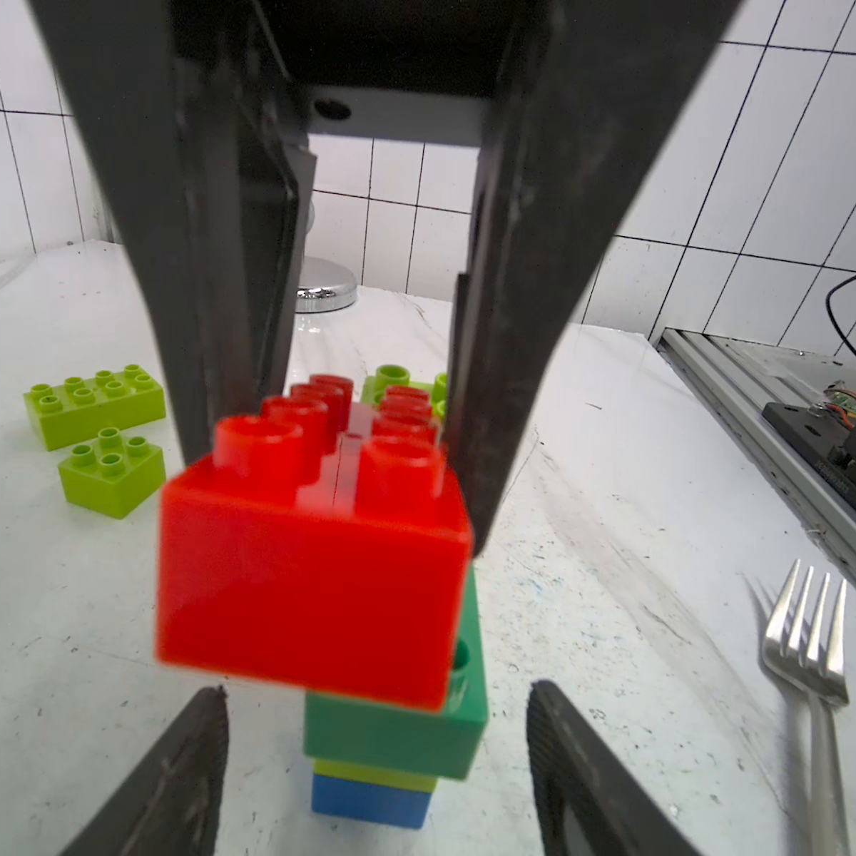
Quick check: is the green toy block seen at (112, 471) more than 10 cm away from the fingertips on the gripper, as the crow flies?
Yes
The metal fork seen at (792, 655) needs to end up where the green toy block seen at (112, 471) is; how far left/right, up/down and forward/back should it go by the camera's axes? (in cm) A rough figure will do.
Left by 28 cm / up by 7 cm / forward by 2 cm
